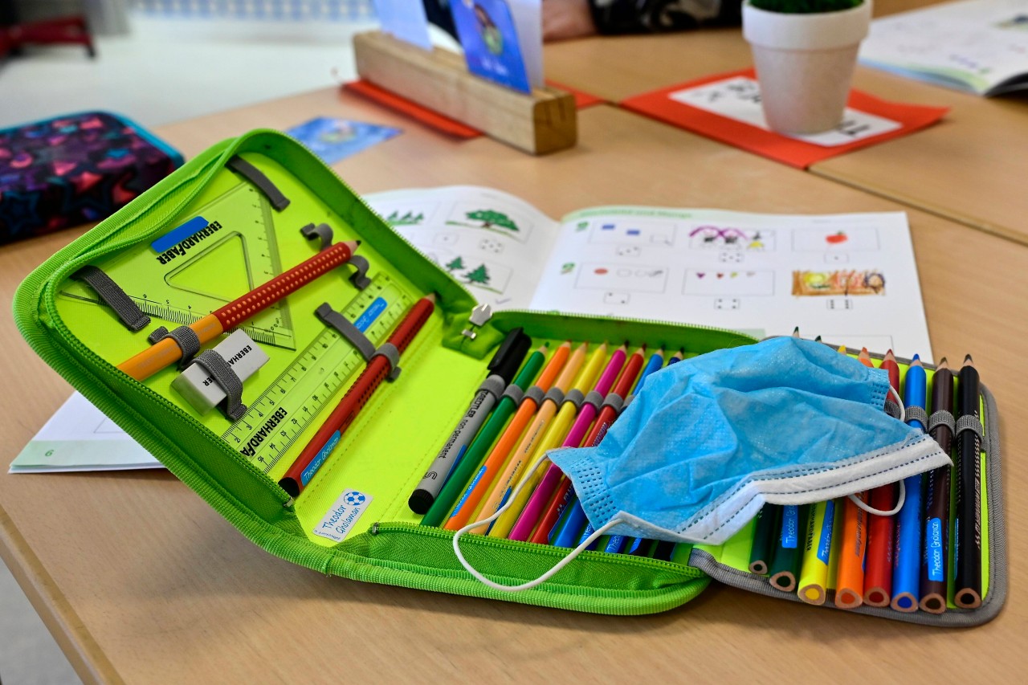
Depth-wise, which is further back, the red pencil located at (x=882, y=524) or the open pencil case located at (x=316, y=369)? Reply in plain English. My answer is the open pencil case.
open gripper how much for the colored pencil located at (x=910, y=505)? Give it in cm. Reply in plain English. The colored pencil located at (x=910, y=505): about 0.8 cm.
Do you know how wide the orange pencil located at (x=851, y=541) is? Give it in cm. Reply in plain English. I'd estimate 0.9 cm.
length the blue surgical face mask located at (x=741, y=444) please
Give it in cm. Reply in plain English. close to 18.8 cm
